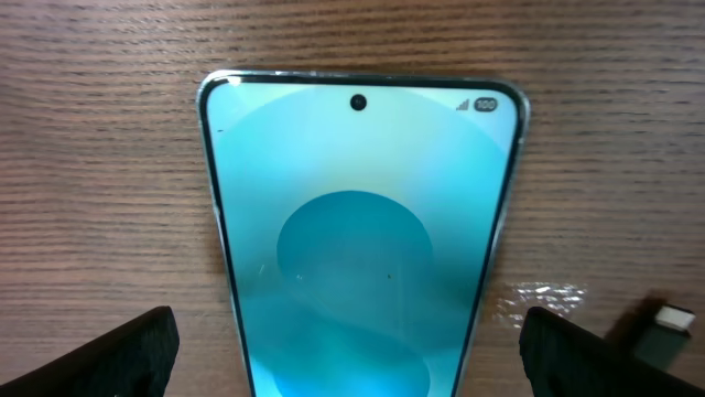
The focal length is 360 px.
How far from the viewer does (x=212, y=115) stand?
8.0 cm

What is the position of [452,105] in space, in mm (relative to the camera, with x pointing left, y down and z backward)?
(-21, -20, -76)

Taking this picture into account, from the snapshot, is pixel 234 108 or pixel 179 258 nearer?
pixel 234 108

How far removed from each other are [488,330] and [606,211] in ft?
0.165

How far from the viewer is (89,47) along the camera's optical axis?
3.18 inches

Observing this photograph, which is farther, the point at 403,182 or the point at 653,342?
the point at 653,342

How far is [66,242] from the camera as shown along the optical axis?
0.347 ft

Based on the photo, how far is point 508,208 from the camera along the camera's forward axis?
9.5cm

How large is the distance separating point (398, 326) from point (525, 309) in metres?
0.041

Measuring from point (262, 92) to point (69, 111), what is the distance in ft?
0.170

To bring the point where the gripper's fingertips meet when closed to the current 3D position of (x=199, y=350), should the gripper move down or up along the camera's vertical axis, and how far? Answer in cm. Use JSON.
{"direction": "down", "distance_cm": 1.9}

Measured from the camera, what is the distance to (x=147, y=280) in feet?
0.365

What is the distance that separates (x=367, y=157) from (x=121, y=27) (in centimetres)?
6.2

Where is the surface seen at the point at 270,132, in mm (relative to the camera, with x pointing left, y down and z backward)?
(19, -15, -81)

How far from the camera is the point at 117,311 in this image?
11.8cm

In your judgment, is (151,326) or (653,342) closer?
(151,326)

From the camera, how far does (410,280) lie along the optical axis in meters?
0.098

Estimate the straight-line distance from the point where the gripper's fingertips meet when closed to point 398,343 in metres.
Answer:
0.023

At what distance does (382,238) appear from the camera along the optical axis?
0.302 feet

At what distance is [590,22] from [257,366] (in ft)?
0.433

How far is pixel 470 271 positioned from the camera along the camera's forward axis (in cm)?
9.7

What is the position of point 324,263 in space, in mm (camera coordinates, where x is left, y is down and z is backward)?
(8, 17, -96)

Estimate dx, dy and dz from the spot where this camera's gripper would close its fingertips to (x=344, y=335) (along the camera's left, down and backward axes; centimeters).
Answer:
(0.2, 0.8, -1.3)

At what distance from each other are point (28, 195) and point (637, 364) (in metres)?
0.150

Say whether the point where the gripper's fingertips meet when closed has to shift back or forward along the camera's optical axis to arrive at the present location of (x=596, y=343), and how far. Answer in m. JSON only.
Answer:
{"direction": "back", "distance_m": 0.024}
